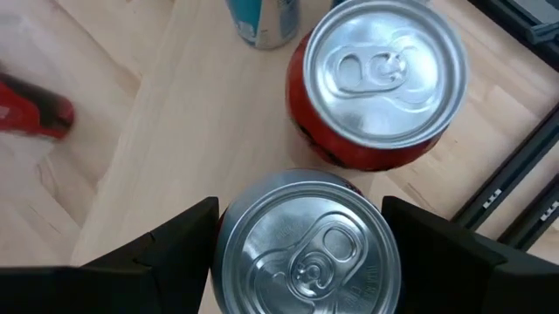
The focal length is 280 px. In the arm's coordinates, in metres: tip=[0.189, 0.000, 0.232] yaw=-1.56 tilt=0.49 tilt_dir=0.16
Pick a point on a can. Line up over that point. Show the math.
Can: pixel (307, 261)
Going straight down, the gripper lands at: (304, 207)
Offset right in the picture ≈ 0.000 m
Offset up in the picture ≈ -0.015 m
Picture right, in the arm's axes = (cos(yaw), sin(yaw)) = (cos(-1.56), sin(-1.56)) = (0.011, -1.000)
Picture up, in the arm's axes = (-sin(yaw), cos(yaw)) = (1.000, 0.011)
Move = offset right × picture right + offset up × picture up = 0.000 × (0.011, -1.000) + (-0.015) × (1.000, 0.011) = (-0.015, 0.000) m
Goal = tip + move = (0.189, 0.000) + (-0.015, 0.000) = (0.174, 0.000) m
Length of the move = √((-0.015)² + 0.000²) = 0.015 m
Already lined up (within 0.02 m)? 0.015 < 0.02, so yes
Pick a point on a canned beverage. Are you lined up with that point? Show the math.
Canned beverage: pixel (265, 17)
Going straight down, the gripper lands at: (304, 207)
Offset right in the picture ≈ -0.024 m
Offset up in the picture ≈ 0.118 m
Picture right, in the arm's axes = (cos(yaw), sin(yaw)) = (cos(-1.56), sin(-1.56)) = (0.011, -1.000)
Picture up, in the arm's axes = (-sin(yaw), cos(yaw)) = (1.000, 0.011)
Move = offset right × picture right + offset up × picture up = -0.024 × (0.011, -1.000) + 0.118 × (1.000, 0.011) = (0.118, 0.025) m
Goal = tip + move = (0.189, 0.000) + (0.118, 0.025) = (0.307, 0.025) m
Length of the move = √(0.118² + 0.025²) = 0.121 m
Lined up (within 0.02 m)? 0.121 ≥ 0.02, so no
